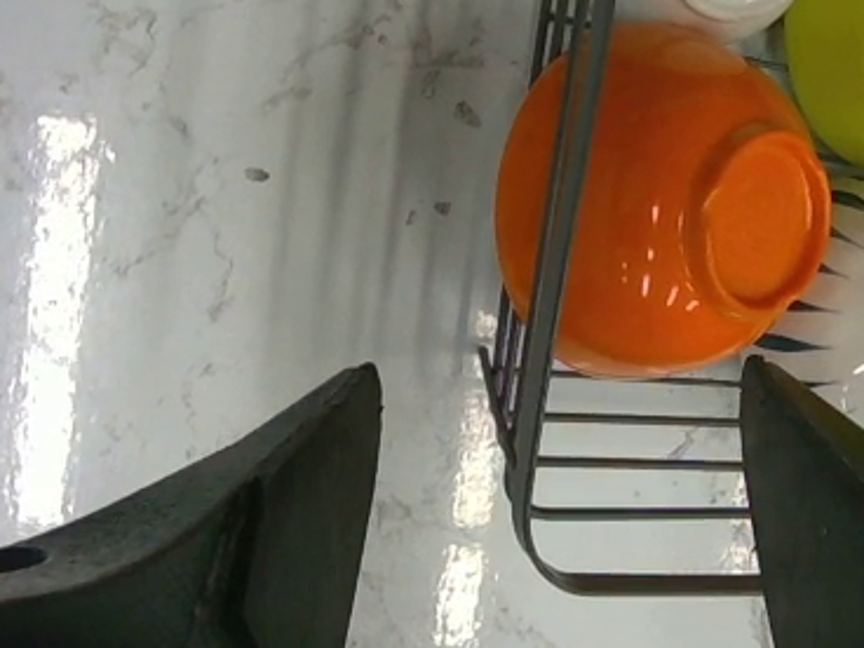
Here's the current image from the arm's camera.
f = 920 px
Q1. Operator question: is the orange bowl at pixel 660,203 to the gripper's left in this view?
(a) Yes
(b) No
A1. (b) No

Q2. Tell me the along-axis distance from the gripper's tips to the orange bowl at pixel 660,203.
(a) 5 cm
(b) 3 cm
(c) 9 cm
A2. (c) 9 cm

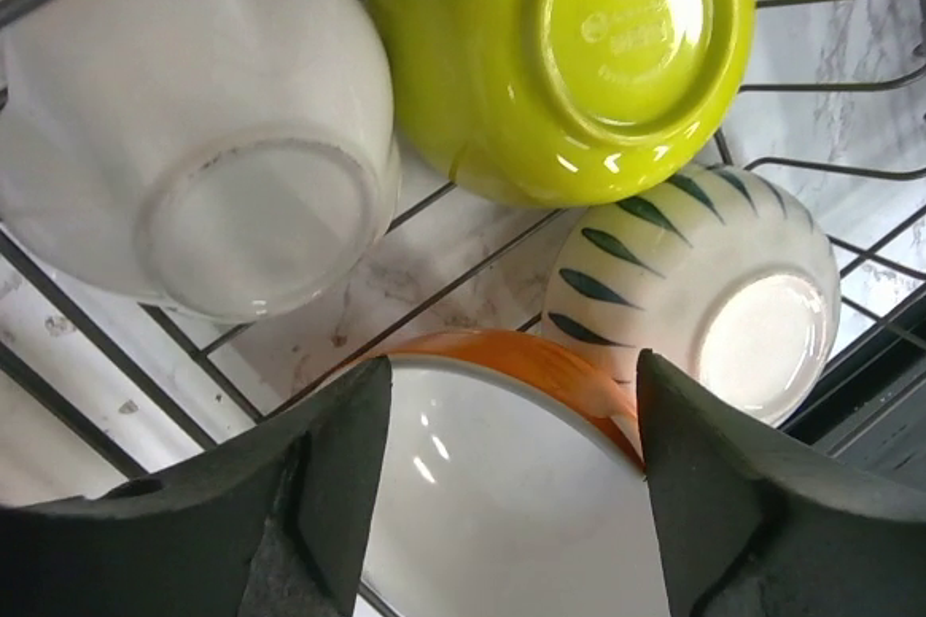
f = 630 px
Q3. Operator question: is the plain white bowl at pixel 193,142 to the gripper's left in this view?
(a) No
(b) Yes
A3. (b) Yes

Q4. Tell me the along-axis distance from the gripper's tips to the plain white bowl at pixel 193,142. A rough figure will do.
A4. 2 cm.

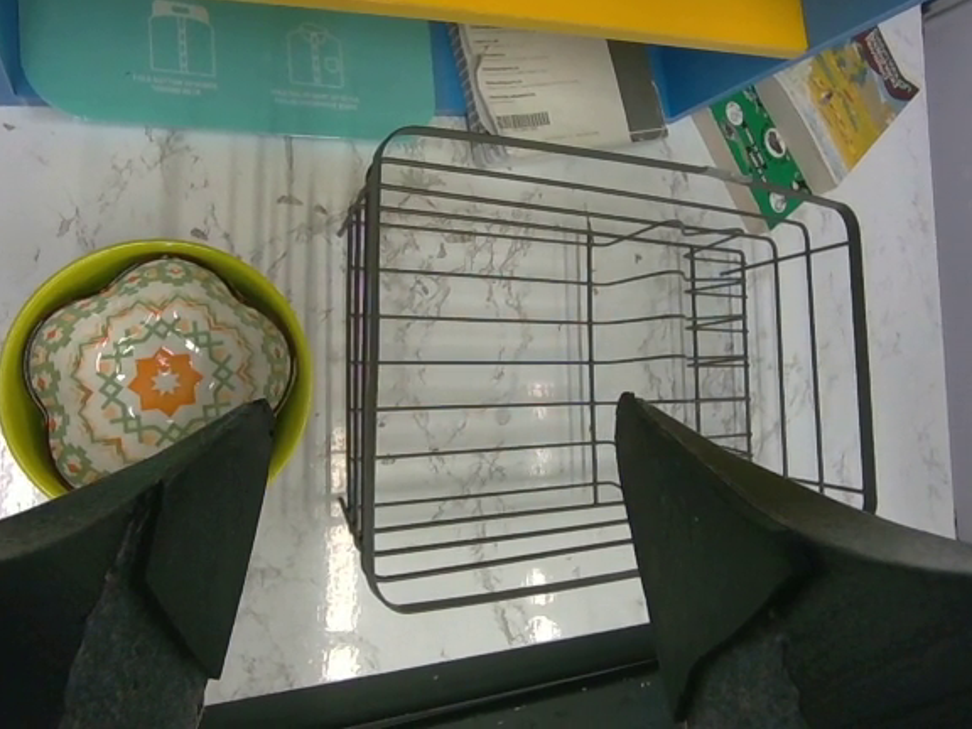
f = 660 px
Q5. Operator question: is the lime-green bowl at pixel 17,361 to the gripper's left in this view?
(a) Yes
(b) No
A5. (a) Yes

Q6. Tell me the along-axis distance from the gripper's tips to the lime-green bowl at pixel 17,361.
(a) 7 cm
(b) 10 cm
A6. (a) 7 cm

